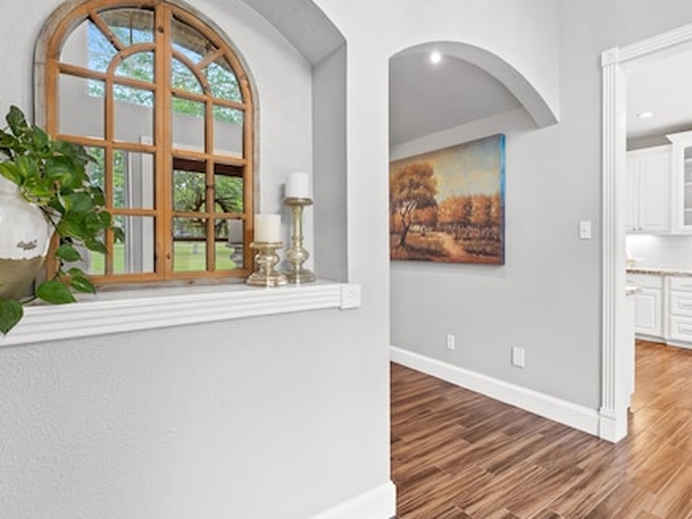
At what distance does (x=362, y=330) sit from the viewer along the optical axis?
67.2 inches

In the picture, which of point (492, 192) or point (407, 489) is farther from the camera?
point (492, 192)

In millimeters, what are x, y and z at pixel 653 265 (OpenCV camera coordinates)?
(3845, 83, 4756)

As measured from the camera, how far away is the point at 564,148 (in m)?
2.41

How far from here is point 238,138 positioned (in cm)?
167

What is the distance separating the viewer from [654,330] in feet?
13.9

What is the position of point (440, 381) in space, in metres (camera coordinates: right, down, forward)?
(0.79, 0.99, 3.38)

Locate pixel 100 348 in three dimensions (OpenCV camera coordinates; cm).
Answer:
(-65, 24, 128)

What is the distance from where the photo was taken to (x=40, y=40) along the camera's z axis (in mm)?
1353

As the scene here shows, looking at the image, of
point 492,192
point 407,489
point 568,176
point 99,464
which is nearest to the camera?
point 99,464

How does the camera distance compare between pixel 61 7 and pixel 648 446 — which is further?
pixel 648 446

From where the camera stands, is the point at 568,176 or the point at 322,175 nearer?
the point at 322,175

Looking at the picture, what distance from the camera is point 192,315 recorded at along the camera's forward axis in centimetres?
137

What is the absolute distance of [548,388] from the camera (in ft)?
8.50

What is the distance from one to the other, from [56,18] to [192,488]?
1.48 metres

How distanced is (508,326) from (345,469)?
1.68 m

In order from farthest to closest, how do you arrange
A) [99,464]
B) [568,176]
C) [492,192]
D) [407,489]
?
[492,192] → [568,176] → [407,489] → [99,464]

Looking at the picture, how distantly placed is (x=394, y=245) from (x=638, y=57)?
2438 mm

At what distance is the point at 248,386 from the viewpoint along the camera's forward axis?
4.90ft

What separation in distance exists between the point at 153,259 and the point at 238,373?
1.62 ft

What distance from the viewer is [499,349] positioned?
2935 millimetres

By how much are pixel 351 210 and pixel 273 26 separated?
798mm

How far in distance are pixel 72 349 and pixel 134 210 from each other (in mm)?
483
